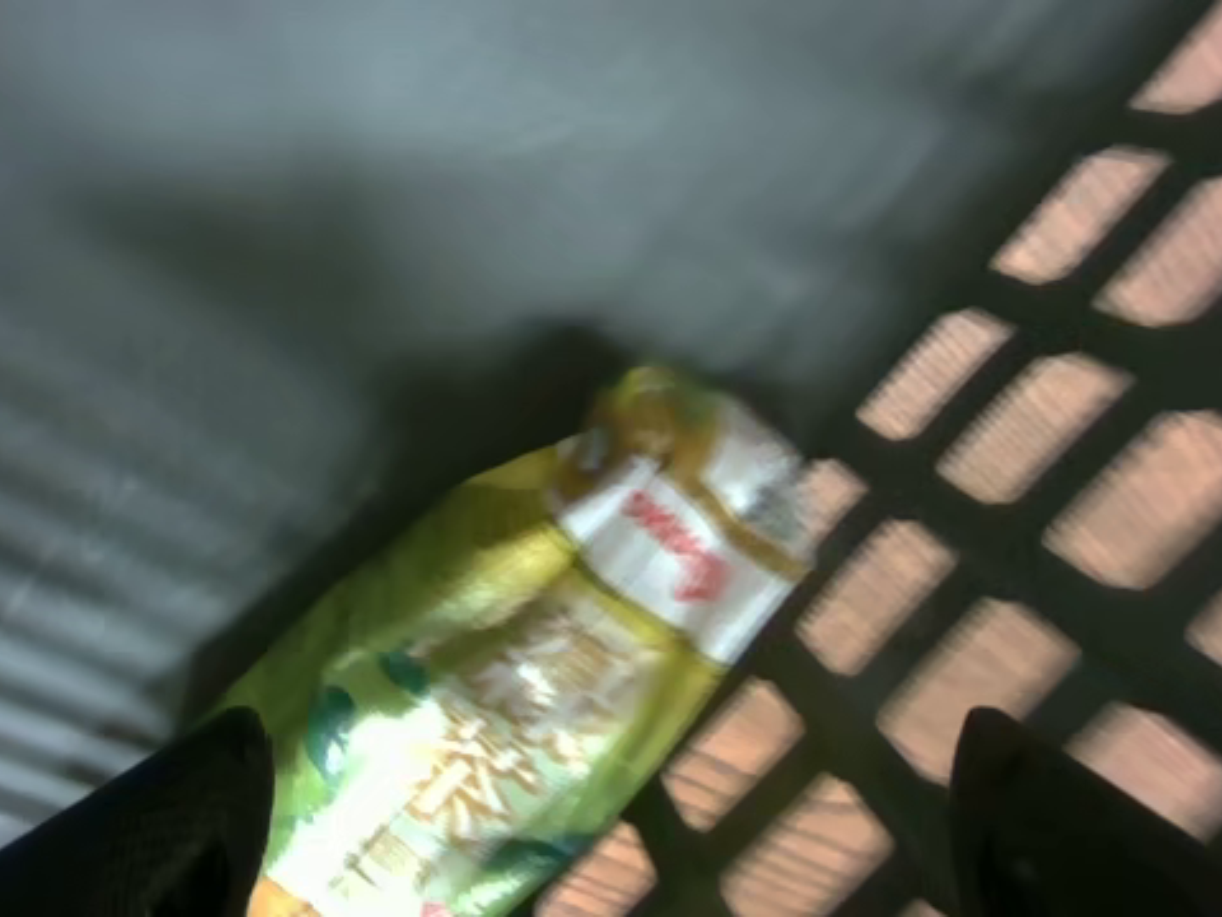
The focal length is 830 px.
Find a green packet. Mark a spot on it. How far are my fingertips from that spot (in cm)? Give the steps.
Where the fingertips would meet: pixel (589, 754), depth ≈ 9.5 cm
Green packet: pixel (477, 696), depth ≈ 12.6 cm
Ahead = object depth − fingertip depth = 12.6 − 9.5 = 3.1 cm
Right of the fingertips ≈ -1.7 cm
Down from the fingertips ≈ 0.2 cm
Straight-line distance = √(ahead² + right² + down²) = √(3.1² + (-1.7)² + 0.2²) = 3.5 cm
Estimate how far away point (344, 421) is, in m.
0.15
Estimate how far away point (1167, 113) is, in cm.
13.5
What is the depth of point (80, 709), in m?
0.16
